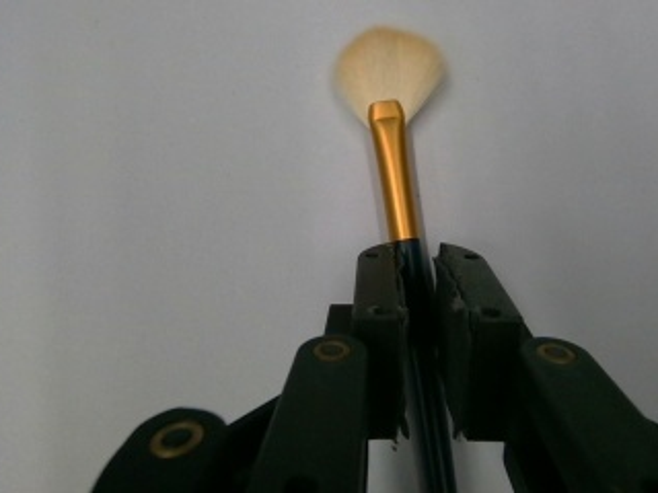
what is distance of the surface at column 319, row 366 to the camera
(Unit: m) 0.062 m
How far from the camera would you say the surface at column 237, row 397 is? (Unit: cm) 11.2 cm
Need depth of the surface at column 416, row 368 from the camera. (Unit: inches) 3.4 in
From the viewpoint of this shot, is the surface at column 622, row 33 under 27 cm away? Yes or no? yes
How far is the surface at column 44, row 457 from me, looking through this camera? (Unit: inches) 4.6 in
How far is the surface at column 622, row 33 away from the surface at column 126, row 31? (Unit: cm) 13.5 cm
